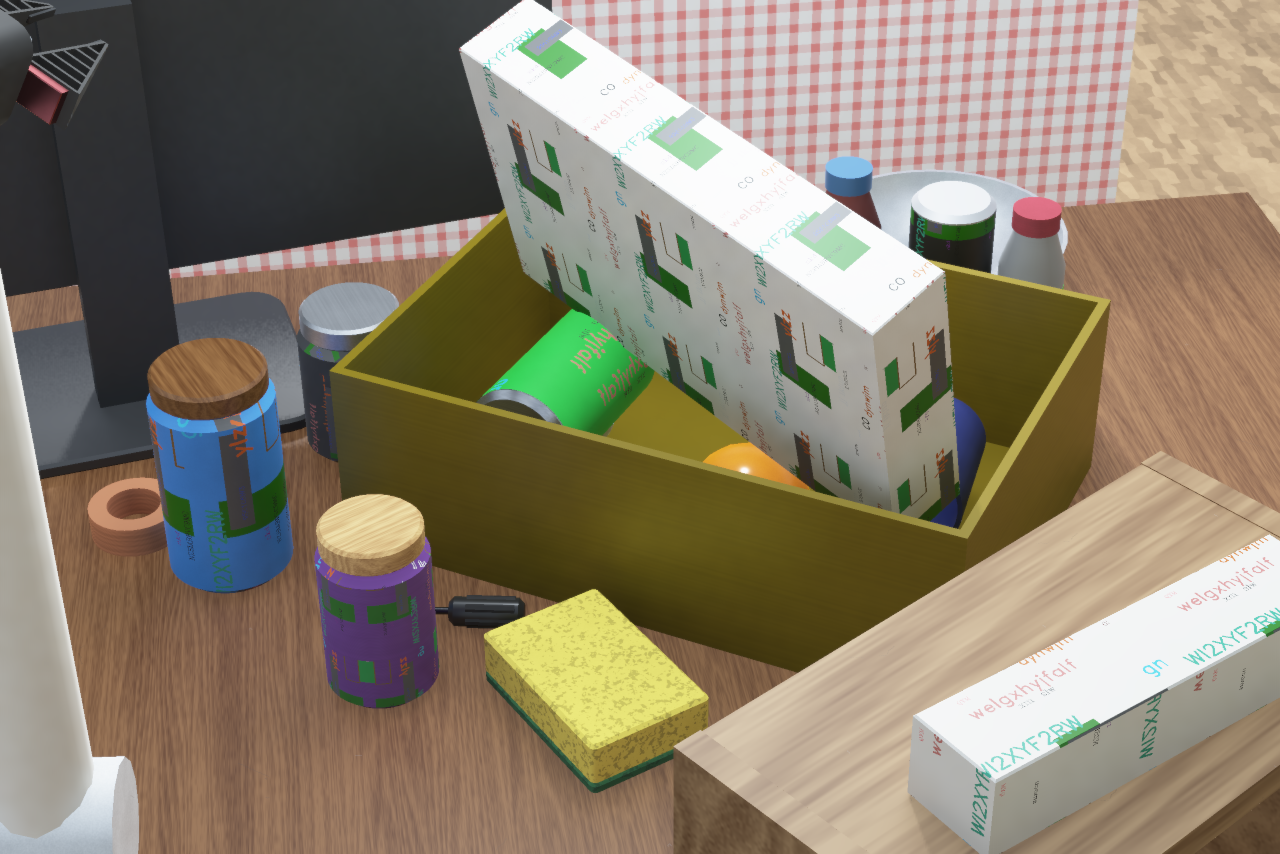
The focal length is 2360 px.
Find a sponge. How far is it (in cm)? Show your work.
Pixel: (594, 689)
Edges: (538, 734), (644, 635)
Size in pixels = √((644 − 538)² + (734 − 635)²) = 145 px
True size ≈ 7.9 cm
Distance = focal length × true size / size in pixels = 2360 × 7.9 / 145 = 128.6 cm
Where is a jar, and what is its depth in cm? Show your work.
Pixel: (219, 465)
Edges: (202, 339), (238, 591)
Size in pixels = √((238 − 202)² + (591 − 339)²) = 255 px
True size ≈ 14.6 cm
Distance = focal length × true size / size in pixels = 2360 × 14.6 / 255 = 135.1 cm
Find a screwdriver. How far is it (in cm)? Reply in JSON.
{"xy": [483, 610], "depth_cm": 132.2}
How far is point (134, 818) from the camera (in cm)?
107.1
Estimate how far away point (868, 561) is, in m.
1.236
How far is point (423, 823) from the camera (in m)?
1.203
